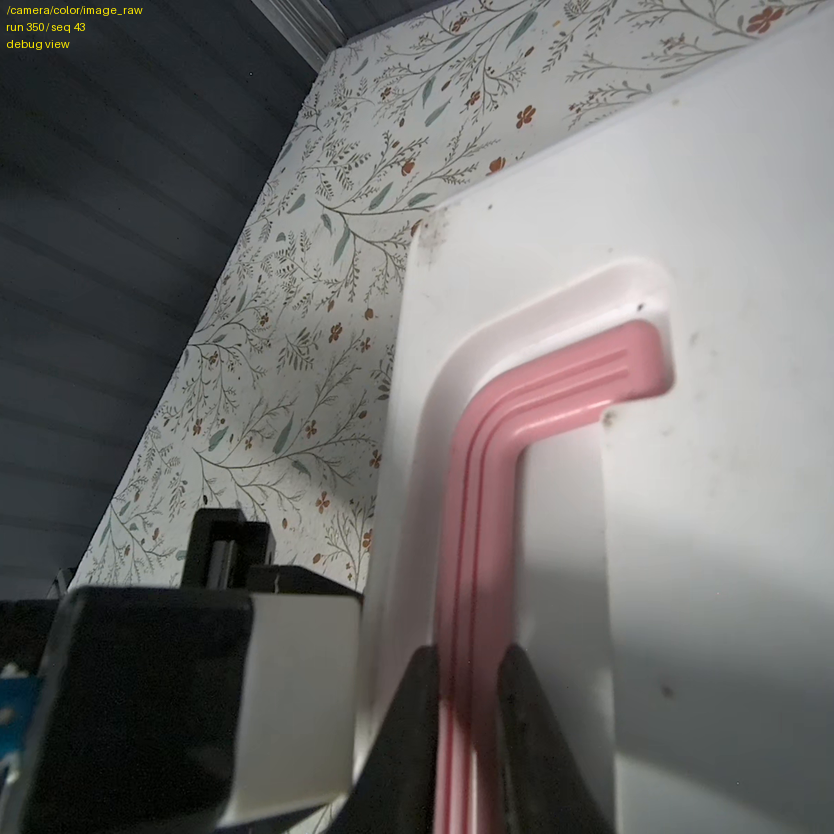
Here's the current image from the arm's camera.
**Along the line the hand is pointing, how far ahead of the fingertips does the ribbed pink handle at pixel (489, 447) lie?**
The ribbed pink handle at pixel (489, 447) is 1.2in ahead.

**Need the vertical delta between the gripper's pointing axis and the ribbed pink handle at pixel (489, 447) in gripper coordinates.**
A correction of 1.2in up.

